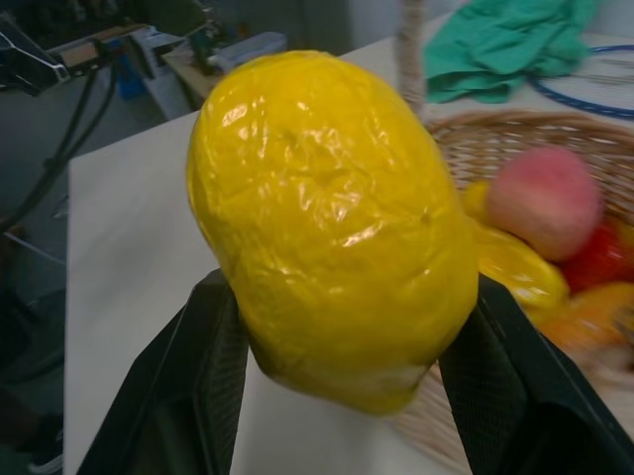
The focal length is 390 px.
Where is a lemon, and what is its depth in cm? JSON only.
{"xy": [333, 222], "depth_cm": 6.0}
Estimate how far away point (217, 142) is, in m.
0.07
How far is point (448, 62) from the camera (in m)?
0.54
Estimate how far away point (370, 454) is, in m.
0.22
